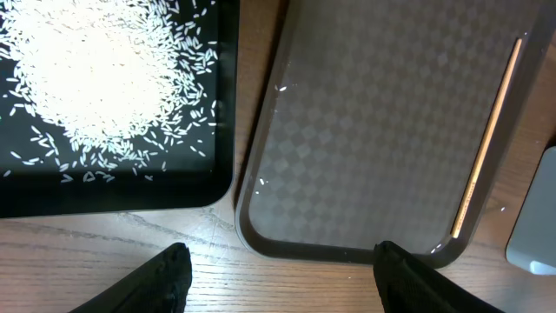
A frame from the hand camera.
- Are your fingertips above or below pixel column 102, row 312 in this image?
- The fingertips appear above pixel column 102, row 312 in the image.
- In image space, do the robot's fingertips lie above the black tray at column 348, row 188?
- Nope.
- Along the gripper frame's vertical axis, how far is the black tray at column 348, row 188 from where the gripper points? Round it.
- The up/down move of the end effector in its own frame that lines it up with the black tray at column 348, row 188 is 9 centimetres down.
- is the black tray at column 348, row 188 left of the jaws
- Nope.
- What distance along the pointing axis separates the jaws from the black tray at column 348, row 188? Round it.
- Measured along the approach axis, the fingertips are short of the black tray at column 348, row 188 by 18 centimetres.
